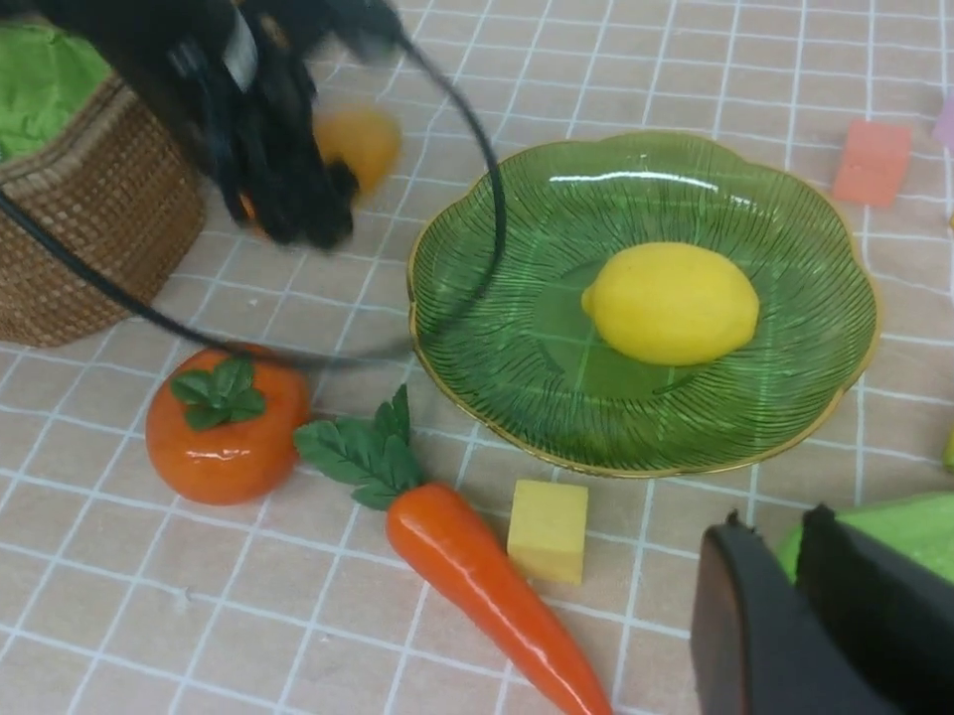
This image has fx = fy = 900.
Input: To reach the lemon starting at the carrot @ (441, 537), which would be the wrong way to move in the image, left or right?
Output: left
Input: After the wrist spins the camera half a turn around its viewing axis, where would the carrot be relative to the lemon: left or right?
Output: right
